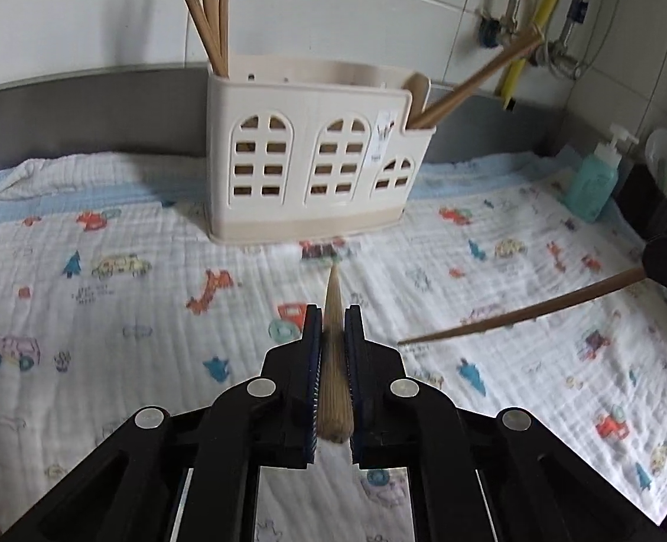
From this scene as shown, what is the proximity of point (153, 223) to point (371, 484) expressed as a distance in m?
0.268

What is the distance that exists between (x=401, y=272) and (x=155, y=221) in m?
0.223

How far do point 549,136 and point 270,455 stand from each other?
697mm

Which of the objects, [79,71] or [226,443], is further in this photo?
[79,71]

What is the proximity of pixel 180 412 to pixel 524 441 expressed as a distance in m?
0.189

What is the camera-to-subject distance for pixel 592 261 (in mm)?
390

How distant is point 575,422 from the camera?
22.5 cm

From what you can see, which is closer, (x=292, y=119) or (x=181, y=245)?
(x=292, y=119)

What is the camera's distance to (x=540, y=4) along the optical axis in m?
0.352

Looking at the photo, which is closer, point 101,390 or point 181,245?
point 101,390

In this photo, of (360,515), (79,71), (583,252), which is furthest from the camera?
(583,252)

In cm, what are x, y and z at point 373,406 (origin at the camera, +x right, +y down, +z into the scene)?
(0.9, 3.1, 7.9)

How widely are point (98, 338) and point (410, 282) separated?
0.248 meters

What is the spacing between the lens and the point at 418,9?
0.342 m

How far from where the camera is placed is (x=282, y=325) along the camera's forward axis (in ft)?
0.827

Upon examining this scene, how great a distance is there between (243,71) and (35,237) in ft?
0.779

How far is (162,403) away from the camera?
0.192 m

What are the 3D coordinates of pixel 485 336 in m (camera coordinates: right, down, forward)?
(0.124, 0.056, 0.278)

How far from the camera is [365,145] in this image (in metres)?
0.271

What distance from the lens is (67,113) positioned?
265mm

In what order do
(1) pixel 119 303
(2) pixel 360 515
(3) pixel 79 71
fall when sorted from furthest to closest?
(3) pixel 79 71 > (1) pixel 119 303 > (2) pixel 360 515

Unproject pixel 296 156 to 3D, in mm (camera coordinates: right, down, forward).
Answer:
(-27, -84, 257)

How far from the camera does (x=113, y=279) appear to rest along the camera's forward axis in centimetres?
24.2
